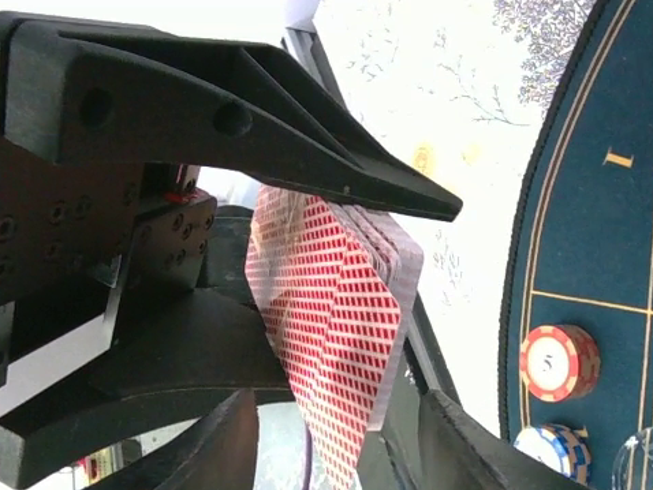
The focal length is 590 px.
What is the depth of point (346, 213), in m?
0.165
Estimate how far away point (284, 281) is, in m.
0.194
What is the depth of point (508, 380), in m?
0.360
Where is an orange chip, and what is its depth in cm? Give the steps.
Position in the image: (559, 362)
Opposite edges: (519, 364), (599, 364)
Size in the image = 599 - 519 = 80 px
True size ≈ 4.1 cm
Depth = focal length * true size / size in the image = 590 * 4.1 / 80 = 30.2 cm
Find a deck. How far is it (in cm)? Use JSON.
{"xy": [336, 299], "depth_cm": 16.1}
